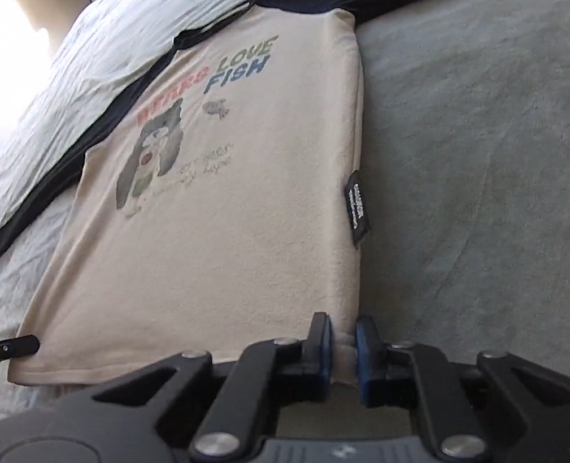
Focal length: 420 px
Is the surface at (161, 176) or the surface at (322, 376) the nearer one? Answer in a sentence.
Answer: Between the surface at (161, 176) and the surface at (322, 376), the one closer to the camera is the surface at (322, 376).
Is the surface at (473, 286) or the surface at (265, 278) the nearer one? Answer in a sentence.
Answer: Between the surface at (473, 286) and the surface at (265, 278), the one closer to the camera is the surface at (473, 286).
Is the surface at (91, 362) or the surface at (64, 338) the nearer one? Answer in a sentence.
Answer: Between the surface at (91, 362) and the surface at (64, 338), the one closer to the camera is the surface at (91, 362).
Is the surface at (475, 172) less than 0.1 m out from the lens?
Answer: No
